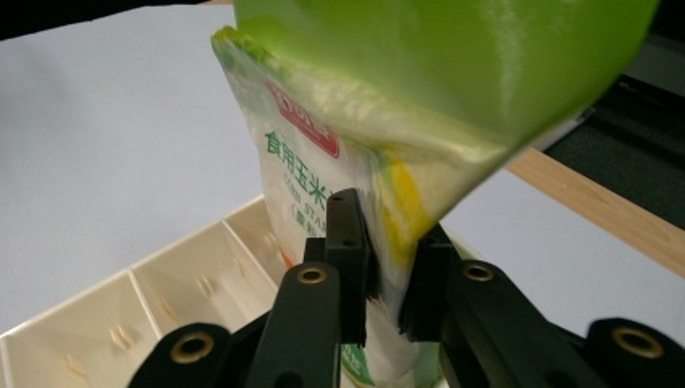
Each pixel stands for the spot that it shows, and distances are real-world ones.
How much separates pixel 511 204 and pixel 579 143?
1.375 metres

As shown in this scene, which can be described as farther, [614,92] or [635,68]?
[614,92]

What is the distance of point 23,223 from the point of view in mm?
258

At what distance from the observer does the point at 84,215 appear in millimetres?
266

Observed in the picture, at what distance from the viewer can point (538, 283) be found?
24.0 centimetres

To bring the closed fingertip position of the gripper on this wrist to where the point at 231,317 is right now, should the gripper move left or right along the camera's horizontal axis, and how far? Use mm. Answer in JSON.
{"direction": "left", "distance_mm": 76}

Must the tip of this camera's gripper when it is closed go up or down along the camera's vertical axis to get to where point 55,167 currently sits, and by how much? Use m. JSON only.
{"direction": "up", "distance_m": 0.032}

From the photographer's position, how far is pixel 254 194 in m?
0.285

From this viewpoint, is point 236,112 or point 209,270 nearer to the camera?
point 209,270

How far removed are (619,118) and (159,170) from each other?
183.3 centimetres

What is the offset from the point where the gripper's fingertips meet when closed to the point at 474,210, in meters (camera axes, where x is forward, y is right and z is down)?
(0.169, 0.098, 0.005)

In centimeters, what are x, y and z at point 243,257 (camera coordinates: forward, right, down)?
(20.3, -5.7, 3.6)

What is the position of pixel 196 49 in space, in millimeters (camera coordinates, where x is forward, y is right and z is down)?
(439, -182, -184)

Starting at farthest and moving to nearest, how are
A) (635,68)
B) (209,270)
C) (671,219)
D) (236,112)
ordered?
(635,68)
(671,219)
(236,112)
(209,270)

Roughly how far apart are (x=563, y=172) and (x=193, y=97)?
0.382 m

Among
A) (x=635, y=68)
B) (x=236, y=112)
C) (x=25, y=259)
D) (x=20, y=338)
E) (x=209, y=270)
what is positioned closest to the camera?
(x=20, y=338)

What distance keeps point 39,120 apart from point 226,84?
18.1cm

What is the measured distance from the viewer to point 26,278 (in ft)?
0.754

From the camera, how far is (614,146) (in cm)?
137.4

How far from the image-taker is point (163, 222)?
0.865 ft

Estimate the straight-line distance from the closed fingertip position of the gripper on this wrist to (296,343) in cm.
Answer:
6.3

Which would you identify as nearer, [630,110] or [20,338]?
[20,338]

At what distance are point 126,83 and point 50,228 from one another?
197mm

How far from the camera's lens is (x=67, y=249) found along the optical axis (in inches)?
9.66

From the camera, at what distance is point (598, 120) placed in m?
1.485

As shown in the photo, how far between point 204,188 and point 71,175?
0.115 m

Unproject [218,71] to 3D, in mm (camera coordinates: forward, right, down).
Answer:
(407, -142, -144)
